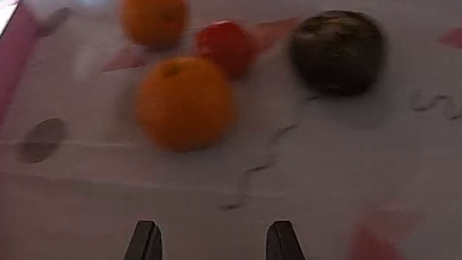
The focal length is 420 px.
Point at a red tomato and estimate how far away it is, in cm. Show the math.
Location: (223, 44)
Edge pixels: (202, 28), (251, 63)
Span in the image = sqrt((251 - 202)**2 + (63 - 28)**2) = 60 px
Physical span ~ 2.9 cm
Distance from the camera = focal length * physical span / span in the image = 420 * 2.9 / 60 = 20.3 cm
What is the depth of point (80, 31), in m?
0.266
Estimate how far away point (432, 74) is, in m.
0.176
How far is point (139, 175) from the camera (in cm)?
17.7
